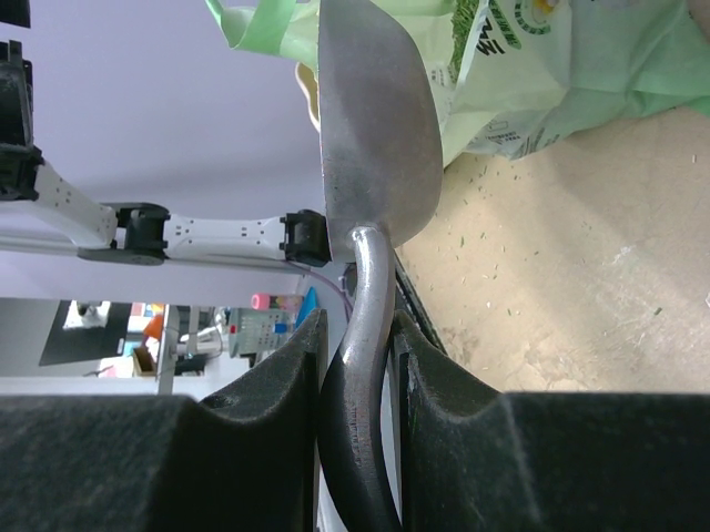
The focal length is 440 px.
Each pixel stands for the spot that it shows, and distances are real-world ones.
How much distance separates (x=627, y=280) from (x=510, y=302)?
0.420 ft

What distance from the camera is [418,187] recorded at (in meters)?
0.142

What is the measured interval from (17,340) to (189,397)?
3.637 metres

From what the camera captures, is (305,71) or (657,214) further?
(305,71)

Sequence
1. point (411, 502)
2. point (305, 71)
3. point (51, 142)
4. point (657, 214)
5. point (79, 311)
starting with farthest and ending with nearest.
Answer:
1. point (79, 311)
2. point (51, 142)
3. point (305, 71)
4. point (657, 214)
5. point (411, 502)

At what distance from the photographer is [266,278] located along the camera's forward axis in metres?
1.298

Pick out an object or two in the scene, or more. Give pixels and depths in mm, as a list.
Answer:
- scoop (377, 133): 133 mm

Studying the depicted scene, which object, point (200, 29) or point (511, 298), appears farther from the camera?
point (200, 29)

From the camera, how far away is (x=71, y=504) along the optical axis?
30 millimetres

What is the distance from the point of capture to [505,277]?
1.456 feet

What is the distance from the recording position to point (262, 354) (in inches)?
68.69

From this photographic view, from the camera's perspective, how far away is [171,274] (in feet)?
4.047

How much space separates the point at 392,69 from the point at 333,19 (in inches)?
0.92

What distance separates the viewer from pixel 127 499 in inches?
1.21

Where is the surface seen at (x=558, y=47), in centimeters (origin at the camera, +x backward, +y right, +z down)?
(-26.7, 12.2, -13.9)

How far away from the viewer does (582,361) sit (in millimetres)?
349

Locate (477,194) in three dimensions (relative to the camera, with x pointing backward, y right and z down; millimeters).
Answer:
(-500, 132, -89)

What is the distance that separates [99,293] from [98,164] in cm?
50.8
